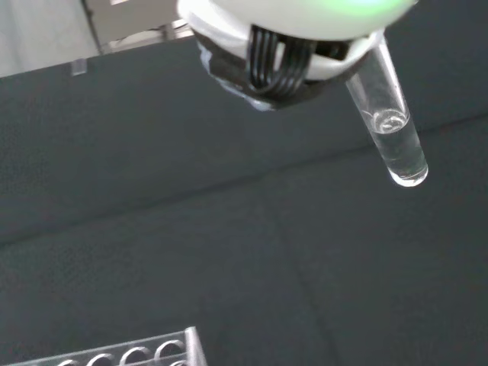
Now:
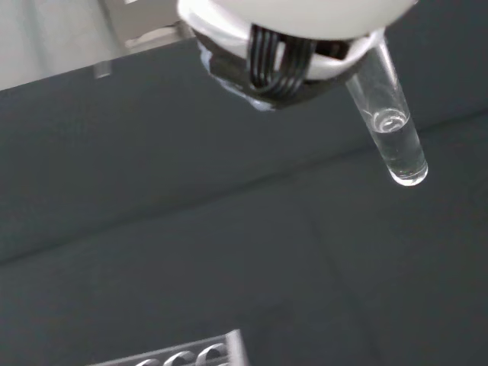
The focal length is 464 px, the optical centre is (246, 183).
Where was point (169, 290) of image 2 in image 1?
[134, 288]
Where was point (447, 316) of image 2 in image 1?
[408, 319]
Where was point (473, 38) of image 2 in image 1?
[446, 51]
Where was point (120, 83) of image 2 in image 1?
[97, 82]
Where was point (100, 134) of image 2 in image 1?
[73, 131]
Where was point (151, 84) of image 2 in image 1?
[128, 83]
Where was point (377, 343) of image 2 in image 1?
[338, 344]
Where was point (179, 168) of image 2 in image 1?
[151, 167]
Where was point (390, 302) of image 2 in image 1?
[352, 304]
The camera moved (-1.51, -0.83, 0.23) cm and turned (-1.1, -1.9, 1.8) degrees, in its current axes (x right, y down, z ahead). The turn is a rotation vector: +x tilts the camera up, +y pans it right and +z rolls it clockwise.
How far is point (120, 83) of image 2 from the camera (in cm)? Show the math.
In image 1: (97, 82)
Lens distortion: small
With the camera's turn undone = (97, 82) rotated by (1.1, 1.9, -1.8) degrees = (110, 78)
Shift in x = 110 − 120 = -10 px
Pixels from centre = 110 − 246 = -136 px
Depth = (focal length × move right − pixels from centre × move ahead) ÷ shift = (464 × (-1.51) − (-136) × 0.23) ÷ (-10) = (-700.64 − (-31.28)) ÷ (-10) = -669.36 ÷ (-10) = 66.9 cm
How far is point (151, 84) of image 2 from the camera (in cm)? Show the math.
In image 1: (128, 83)
Lens distortion: small
With the camera's turn undone = (128, 83) rotated by (1.1, 1.9, -1.8) degrees = (141, 78)
Shift in x = 141 − 151 = -10 px
Pixels from centre = 141 − 246 = -105 px
Depth = (focal length × move right − pixels from centre × move ahead) ÷ shift = (464 × (-1.51) − (-105) × 0.23) ÷ (-10) = (-700.64 − (-24.15)) ÷ (-10) = -676.49 ÷ (-10) = 67.6 cm
